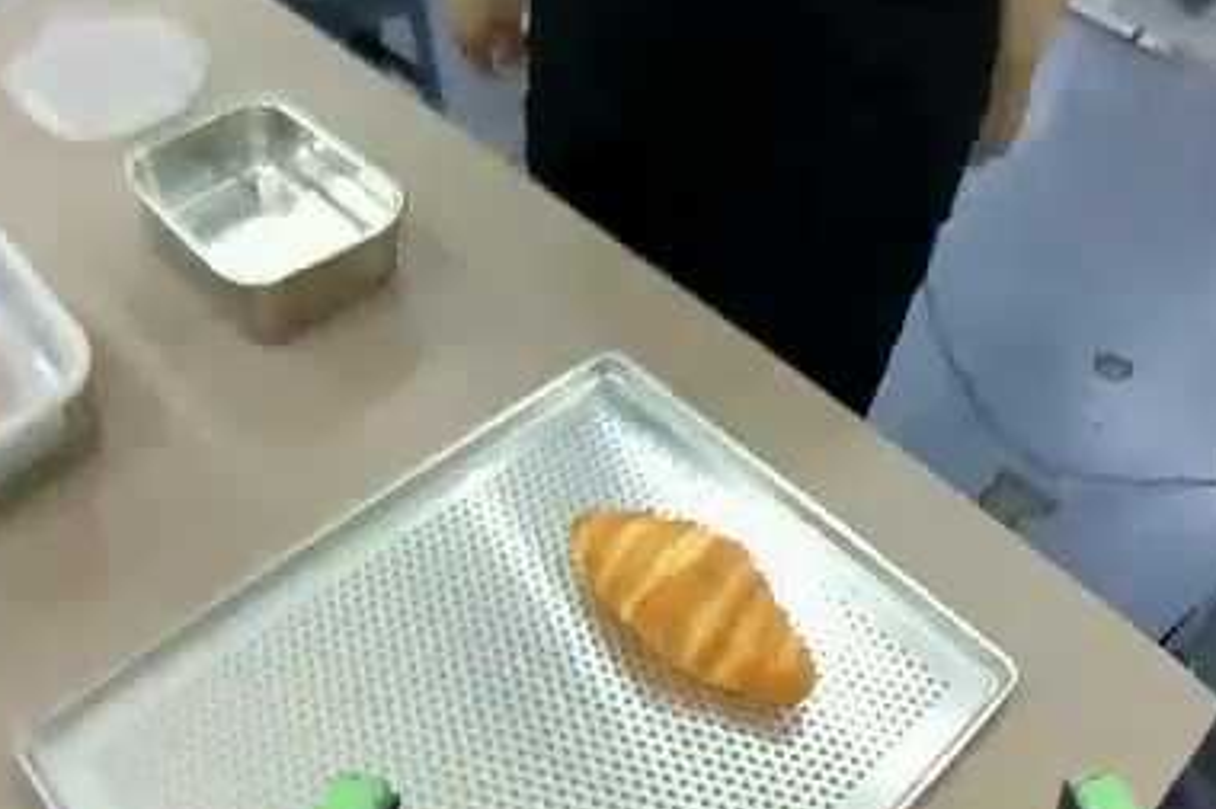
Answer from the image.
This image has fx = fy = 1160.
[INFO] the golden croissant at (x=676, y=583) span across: 6.3 cm
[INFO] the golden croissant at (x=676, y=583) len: 13.8 cm
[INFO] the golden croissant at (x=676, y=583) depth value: 54.0 cm
